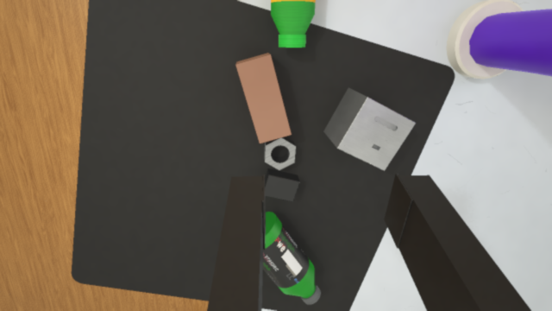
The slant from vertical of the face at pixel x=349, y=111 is 0°.
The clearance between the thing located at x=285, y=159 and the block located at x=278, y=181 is 0.009 metres.
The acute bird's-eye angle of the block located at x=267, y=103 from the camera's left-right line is 75°.
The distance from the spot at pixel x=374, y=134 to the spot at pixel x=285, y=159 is 0.117 metres.
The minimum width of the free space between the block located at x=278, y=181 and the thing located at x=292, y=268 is 0.024 metres.
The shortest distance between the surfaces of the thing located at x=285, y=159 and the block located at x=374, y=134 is 0.042 metres.
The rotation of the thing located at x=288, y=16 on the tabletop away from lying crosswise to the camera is 90°.
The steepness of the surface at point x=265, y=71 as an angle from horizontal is 0°.
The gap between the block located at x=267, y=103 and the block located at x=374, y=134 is 0.050 metres.
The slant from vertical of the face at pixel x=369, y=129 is 90°.
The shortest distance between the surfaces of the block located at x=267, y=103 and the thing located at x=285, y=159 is 0.007 metres.
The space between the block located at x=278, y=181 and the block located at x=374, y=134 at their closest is 0.070 metres.
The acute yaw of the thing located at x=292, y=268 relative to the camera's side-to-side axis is 57°.
